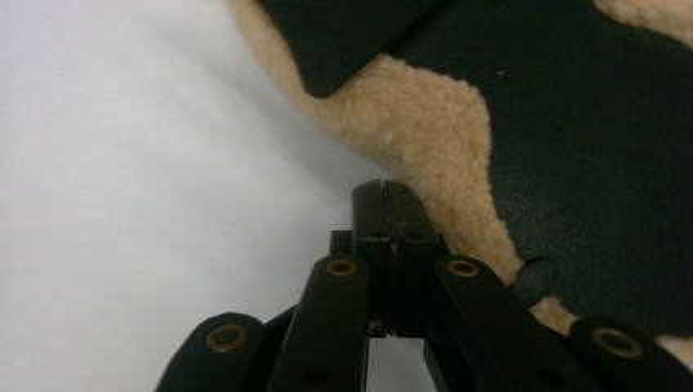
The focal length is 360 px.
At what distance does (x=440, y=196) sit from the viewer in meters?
0.100

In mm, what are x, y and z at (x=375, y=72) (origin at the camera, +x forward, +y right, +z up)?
(105, 9, 36)

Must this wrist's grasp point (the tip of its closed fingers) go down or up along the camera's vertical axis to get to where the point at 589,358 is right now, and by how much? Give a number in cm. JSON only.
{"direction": "down", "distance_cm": 1.8}

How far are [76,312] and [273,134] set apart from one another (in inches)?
2.99

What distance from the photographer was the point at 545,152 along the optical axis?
0.114 meters

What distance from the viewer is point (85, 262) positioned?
0.333ft

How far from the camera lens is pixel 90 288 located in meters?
0.100

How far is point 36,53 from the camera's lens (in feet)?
0.360

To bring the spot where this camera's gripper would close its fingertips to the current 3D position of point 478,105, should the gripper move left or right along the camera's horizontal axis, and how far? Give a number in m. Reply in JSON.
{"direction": "right", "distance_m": 0.033}

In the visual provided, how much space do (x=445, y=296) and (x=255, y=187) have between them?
69mm

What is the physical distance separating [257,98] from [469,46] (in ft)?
0.235

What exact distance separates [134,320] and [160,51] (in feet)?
0.275

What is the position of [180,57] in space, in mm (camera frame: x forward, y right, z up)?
(115, -54, 45)

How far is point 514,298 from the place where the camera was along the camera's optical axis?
62mm

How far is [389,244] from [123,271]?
0.259 ft

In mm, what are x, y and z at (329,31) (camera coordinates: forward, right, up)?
(103, -5, 47)

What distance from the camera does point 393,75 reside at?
0.349ft

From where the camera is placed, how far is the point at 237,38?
0.119 m

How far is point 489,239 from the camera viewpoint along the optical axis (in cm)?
10.1

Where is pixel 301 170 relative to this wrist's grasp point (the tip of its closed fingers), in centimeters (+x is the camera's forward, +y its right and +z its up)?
(0.1, -2.3, 1.5)

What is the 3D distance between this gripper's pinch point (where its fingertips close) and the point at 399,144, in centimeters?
2.5

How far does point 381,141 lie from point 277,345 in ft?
0.198
